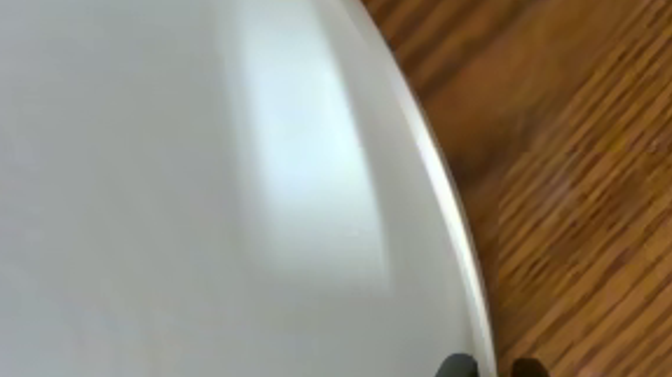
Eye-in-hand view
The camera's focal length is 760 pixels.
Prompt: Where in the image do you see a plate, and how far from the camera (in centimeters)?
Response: (57, 144), 13.8 centimeters

